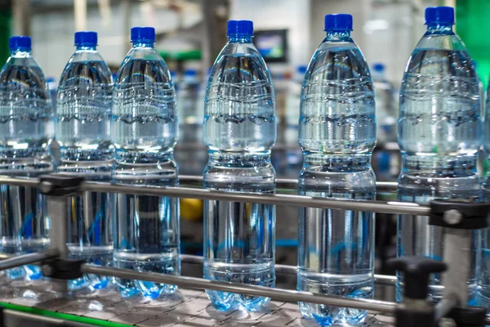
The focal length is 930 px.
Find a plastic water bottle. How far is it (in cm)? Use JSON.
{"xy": [438, 136], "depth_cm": 101.8}
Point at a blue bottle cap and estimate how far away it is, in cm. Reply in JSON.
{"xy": [439, 15], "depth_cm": 96.2}
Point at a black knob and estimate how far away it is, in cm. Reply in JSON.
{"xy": [416, 274], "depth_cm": 83.5}
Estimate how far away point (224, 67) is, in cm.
109.4
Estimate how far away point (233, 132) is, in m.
1.110
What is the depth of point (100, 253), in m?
1.178
